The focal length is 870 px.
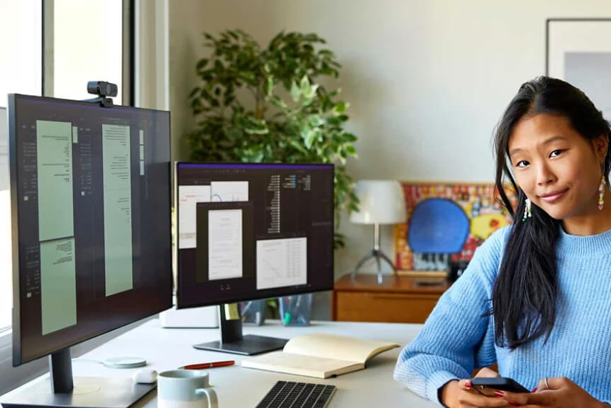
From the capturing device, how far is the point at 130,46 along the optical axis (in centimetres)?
305

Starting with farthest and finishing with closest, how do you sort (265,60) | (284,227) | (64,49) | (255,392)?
(265,60), (64,49), (284,227), (255,392)

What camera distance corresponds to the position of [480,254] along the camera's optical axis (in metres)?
1.79

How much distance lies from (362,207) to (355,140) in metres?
0.29

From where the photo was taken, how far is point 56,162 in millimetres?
1435

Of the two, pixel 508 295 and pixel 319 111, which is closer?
pixel 508 295

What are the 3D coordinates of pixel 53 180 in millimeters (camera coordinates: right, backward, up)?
(-413, -1426, 38)

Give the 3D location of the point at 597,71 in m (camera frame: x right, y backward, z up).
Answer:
(1.24, -3.67, 0.56)

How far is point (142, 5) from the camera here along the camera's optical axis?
3.04 metres

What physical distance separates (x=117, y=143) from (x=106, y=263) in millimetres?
226

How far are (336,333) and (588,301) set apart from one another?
79 centimetres

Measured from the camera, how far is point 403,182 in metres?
3.83

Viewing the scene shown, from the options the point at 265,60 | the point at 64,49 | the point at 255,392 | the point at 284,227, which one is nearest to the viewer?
the point at 255,392

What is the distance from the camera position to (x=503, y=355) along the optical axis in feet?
5.57

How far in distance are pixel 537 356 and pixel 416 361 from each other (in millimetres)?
227

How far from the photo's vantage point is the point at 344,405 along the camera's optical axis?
1581mm

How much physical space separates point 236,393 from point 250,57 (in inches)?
83.8

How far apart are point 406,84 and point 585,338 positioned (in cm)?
237

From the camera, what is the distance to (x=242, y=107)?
3.63 m

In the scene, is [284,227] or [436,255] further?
[436,255]

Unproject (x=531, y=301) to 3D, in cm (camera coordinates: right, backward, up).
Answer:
(43, -164, -18)

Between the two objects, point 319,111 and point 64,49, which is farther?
point 319,111

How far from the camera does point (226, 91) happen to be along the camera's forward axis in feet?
11.7
